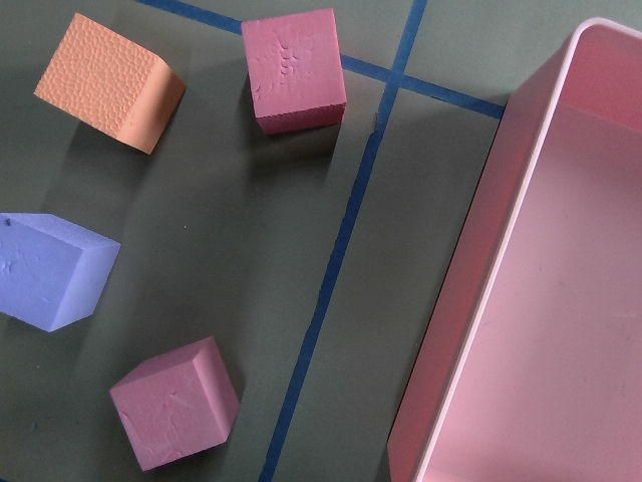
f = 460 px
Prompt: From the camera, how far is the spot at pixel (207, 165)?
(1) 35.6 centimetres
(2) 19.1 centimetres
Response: 1

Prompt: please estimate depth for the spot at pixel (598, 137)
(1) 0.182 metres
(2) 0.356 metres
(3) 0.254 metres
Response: 2

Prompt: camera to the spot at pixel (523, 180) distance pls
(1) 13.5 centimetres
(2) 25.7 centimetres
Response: 2

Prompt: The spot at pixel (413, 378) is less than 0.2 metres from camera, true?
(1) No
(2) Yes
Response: 1

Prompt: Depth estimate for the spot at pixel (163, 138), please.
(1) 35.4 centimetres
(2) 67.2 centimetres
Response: 1

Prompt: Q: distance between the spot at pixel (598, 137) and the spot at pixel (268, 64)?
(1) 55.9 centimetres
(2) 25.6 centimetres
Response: 2

